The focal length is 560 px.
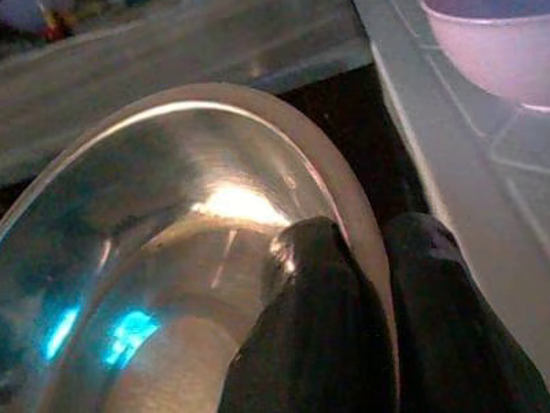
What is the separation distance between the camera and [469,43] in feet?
0.658

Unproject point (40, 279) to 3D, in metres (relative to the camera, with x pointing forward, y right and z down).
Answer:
(0.178, -0.073, 0.023)

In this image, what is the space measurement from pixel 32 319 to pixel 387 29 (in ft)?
1.077

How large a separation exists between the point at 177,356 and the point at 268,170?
5.9cm

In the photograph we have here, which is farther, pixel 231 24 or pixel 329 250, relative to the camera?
pixel 231 24

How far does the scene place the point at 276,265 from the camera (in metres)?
0.085

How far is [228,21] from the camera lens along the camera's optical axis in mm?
591

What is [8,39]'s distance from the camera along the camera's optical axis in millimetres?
878

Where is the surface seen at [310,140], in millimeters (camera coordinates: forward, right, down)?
(101, 7, -12)

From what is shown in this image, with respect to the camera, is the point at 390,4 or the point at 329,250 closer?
the point at 329,250

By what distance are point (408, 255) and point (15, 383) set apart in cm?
14.4

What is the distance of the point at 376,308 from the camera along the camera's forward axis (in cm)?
7.3

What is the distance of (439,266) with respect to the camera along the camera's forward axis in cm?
7.3

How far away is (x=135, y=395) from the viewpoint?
157 millimetres

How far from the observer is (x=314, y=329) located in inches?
2.52

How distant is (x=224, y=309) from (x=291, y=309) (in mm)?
82

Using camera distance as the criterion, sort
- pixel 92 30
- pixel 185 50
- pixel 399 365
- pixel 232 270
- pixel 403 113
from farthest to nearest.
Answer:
pixel 92 30
pixel 185 50
pixel 403 113
pixel 232 270
pixel 399 365

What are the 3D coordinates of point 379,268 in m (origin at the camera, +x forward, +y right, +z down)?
(0.078, 0.015, 0.009)

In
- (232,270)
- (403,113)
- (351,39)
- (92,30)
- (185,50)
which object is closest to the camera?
(232,270)

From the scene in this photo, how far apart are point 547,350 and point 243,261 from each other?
8.9 centimetres

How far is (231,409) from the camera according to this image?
0.063 meters

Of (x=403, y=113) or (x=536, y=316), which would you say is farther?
(x=403, y=113)

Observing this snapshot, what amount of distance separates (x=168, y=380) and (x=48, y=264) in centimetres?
5.8
